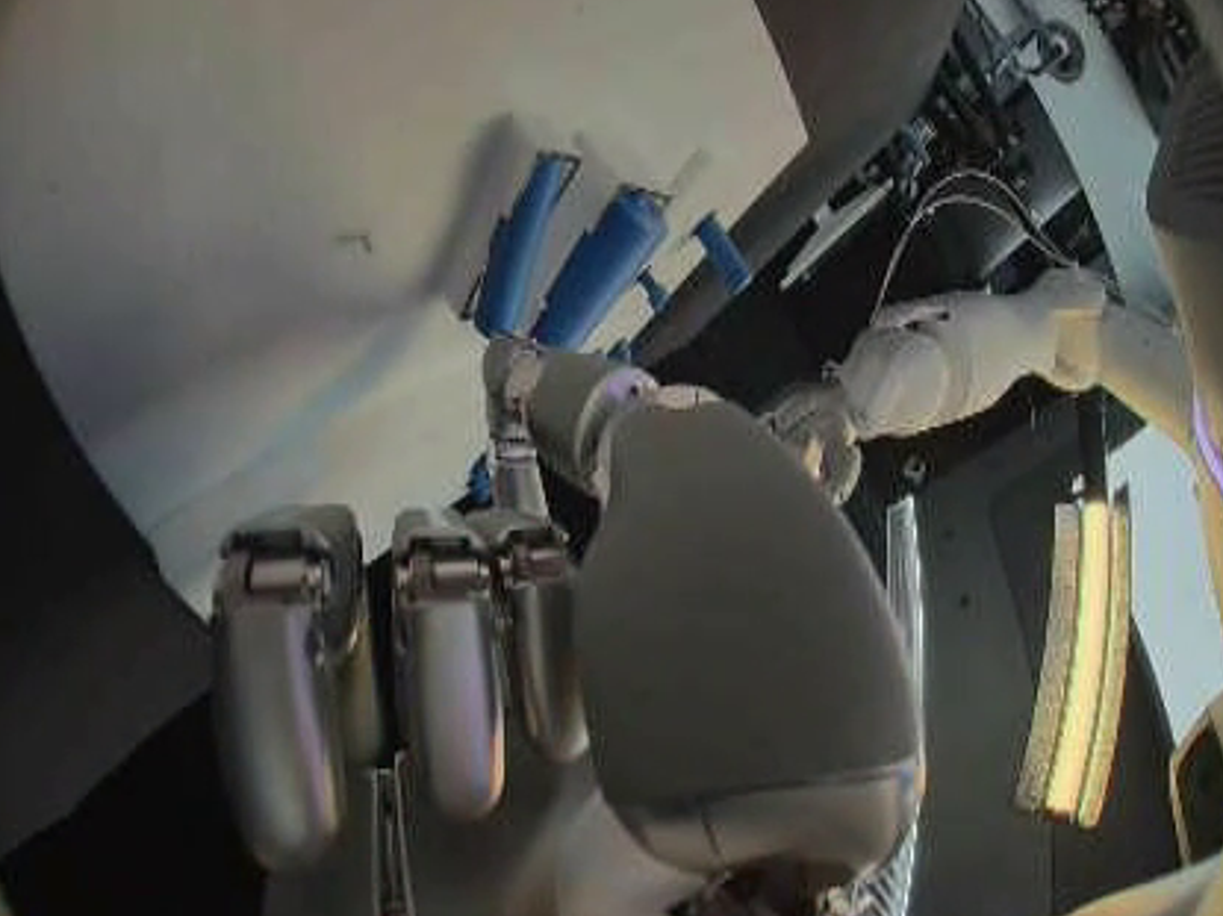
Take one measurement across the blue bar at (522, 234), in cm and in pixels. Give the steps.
Physical size ≈ 4.8 cm
Edge pixels: (491, 333), (549, 153)
Apparent size = sqrt((549 - 491)^2 + (333 - 153)^2) = 189 px
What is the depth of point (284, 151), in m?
0.05
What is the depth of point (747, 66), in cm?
12.3
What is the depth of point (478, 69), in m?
0.07
